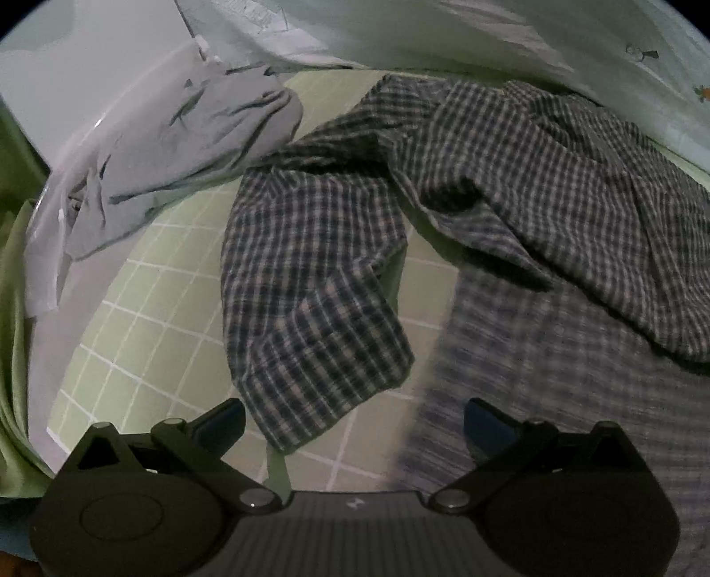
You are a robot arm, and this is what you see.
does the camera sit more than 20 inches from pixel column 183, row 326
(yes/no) no
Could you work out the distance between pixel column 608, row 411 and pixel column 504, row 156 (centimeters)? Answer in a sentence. Between pixel column 608, row 411 and pixel column 504, row 156, the distance is 20.3 centimeters.
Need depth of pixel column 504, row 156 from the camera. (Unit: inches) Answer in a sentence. Measured from the camera, pixel column 504, row 156 is 8.8 inches away.
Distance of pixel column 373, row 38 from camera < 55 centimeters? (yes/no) yes
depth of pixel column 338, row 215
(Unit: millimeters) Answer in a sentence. The camera is separated from pixel column 338, row 215 by 224 millimeters.
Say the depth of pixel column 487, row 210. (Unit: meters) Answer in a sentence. The distance from the camera to pixel column 487, row 210 is 0.199 meters.
